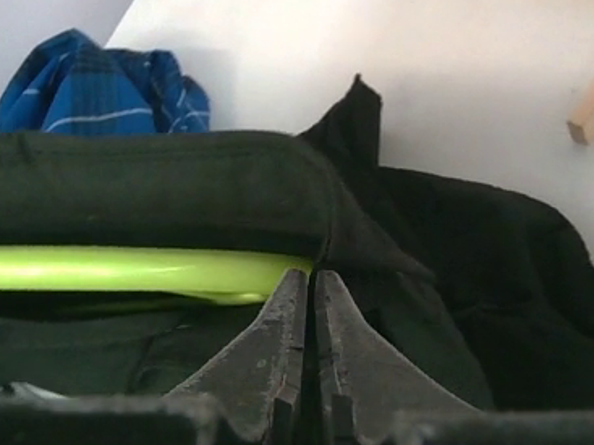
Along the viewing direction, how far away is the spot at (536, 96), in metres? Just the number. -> 0.452
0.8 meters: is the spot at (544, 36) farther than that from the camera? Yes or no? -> No
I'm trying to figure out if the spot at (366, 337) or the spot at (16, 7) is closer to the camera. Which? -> spot at (366, 337)
